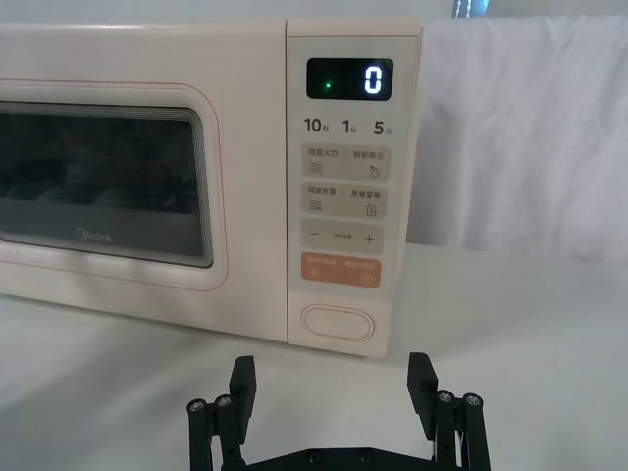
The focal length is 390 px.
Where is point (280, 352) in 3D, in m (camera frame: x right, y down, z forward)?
(-0.028, 0.099, 0.331)

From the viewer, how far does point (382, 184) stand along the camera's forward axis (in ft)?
0.834

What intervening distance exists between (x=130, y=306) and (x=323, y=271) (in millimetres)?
188

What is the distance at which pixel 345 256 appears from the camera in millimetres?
278

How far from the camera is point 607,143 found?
53.1 centimetres

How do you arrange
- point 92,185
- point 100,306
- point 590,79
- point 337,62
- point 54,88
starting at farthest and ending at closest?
point 590,79 → point 100,306 → point 92,185 → point 54,88 → point 337,62

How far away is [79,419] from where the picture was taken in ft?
0.865

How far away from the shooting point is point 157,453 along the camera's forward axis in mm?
241

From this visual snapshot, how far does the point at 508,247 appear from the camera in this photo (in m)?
0.611

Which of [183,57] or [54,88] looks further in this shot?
[54,88]

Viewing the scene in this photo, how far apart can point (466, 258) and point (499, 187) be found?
15.0 centimetres

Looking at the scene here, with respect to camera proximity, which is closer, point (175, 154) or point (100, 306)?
point (175, 154)

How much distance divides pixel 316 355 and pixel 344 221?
12.9cm

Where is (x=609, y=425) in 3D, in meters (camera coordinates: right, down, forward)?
(0.210, 0.133, 0.271)

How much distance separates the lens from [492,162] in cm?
57.6

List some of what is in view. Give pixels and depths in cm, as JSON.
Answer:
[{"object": "button", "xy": [335, 320], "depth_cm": 30.1}]

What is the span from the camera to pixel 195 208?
0.986ft

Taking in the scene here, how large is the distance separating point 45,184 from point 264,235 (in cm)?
19.9
